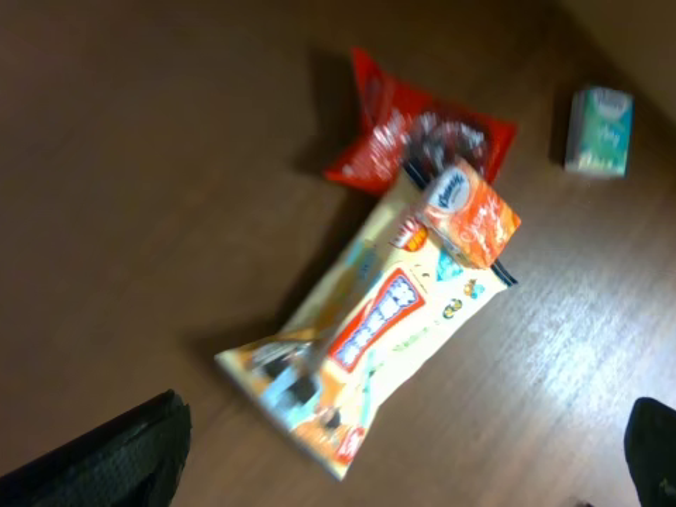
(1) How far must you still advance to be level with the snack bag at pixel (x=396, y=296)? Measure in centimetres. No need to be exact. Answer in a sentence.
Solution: The along-axis distance from the fingertips to the snack bag at pixel (x=396, y=296) works out to 23 cm.
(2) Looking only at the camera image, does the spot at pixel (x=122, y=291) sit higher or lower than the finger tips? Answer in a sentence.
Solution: In the camera image, the spot at pixel (x=122, y=291) appears higher than the finger tips.
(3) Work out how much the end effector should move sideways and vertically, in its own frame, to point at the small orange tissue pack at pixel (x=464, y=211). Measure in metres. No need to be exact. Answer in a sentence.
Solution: The alignment correction needed for the small orange tissue pack at pixel (x=464, y=211) in the gripper frame is 0.04 m to the right and 0.04 m down.
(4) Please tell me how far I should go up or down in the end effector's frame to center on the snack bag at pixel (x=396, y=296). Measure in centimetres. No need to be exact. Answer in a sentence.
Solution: The TCP, moving up or down in the end effector's frame to center on the snack bag at pixel (x=396, y=296), needs to go 11 cm down.
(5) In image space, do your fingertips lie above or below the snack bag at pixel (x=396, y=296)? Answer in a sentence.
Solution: In the image, the fingertips are below the snack bag at pixel (x=396, y=296).
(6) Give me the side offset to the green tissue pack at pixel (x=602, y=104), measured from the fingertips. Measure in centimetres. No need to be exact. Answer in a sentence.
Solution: The side offset from the fingertips to the green tissue pack at pixel (x=602, y=104) works out to 18 cm to the right.
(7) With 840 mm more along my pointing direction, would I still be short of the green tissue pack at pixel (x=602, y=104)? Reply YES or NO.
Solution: NO
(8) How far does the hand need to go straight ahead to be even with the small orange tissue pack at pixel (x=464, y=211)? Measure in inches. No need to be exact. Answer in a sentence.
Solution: Ignoring sideways offset, the small orange tissue pack at pixel (x=464, y=211) is ahead of the fingertips along the gripper's axis by 10 in.
